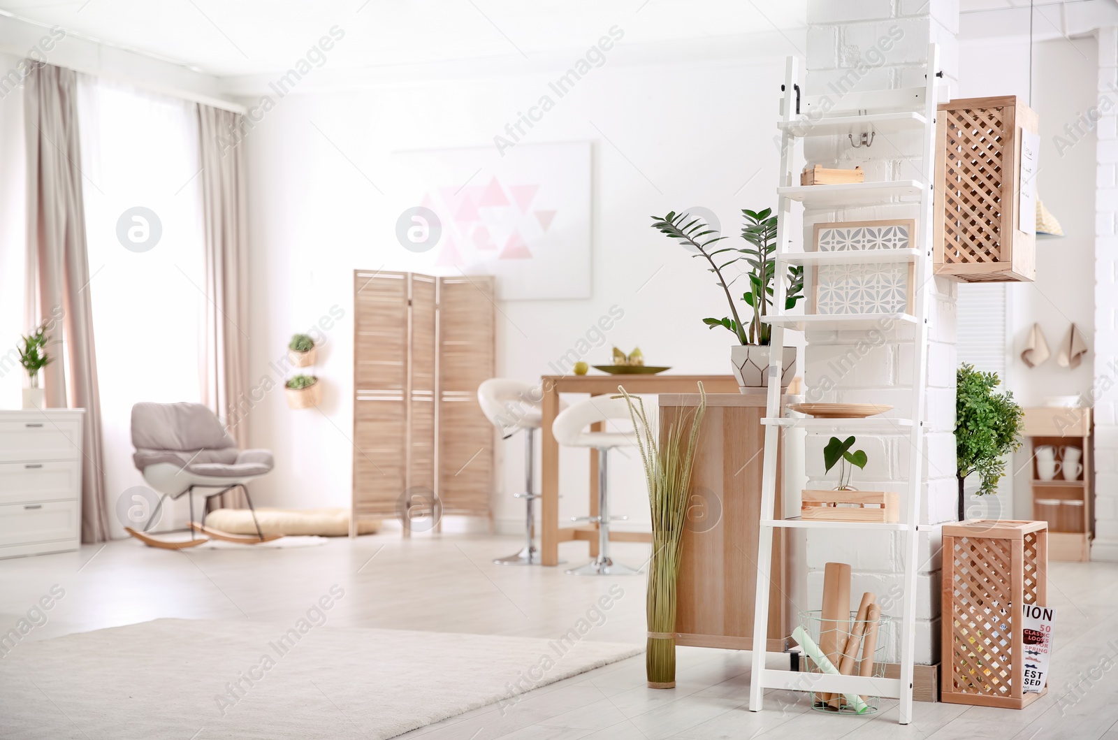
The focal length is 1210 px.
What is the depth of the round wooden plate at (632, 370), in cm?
602.3
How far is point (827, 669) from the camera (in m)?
3.06
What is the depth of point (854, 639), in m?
3.10
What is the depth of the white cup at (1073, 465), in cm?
672.3
